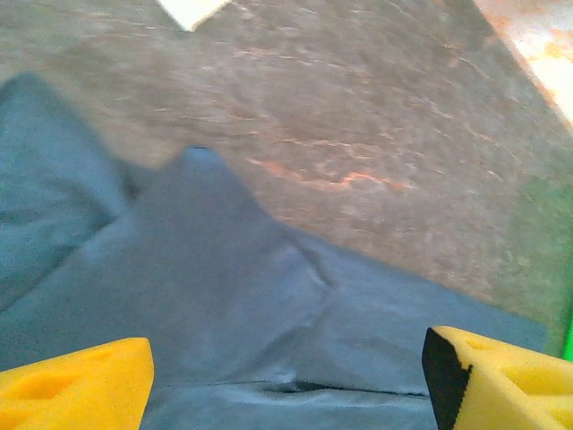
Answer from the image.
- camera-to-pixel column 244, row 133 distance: 28.0 centimeters
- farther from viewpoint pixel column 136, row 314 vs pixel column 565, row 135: pixel column 565, row 135
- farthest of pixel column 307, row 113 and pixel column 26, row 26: pixel column 307, row 113
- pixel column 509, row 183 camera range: 44.9 centimeters
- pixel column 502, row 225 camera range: 44.4 centimeters
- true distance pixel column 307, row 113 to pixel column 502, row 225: 30.9 centimeters
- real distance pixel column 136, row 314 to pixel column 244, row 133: 15.7 centimeters
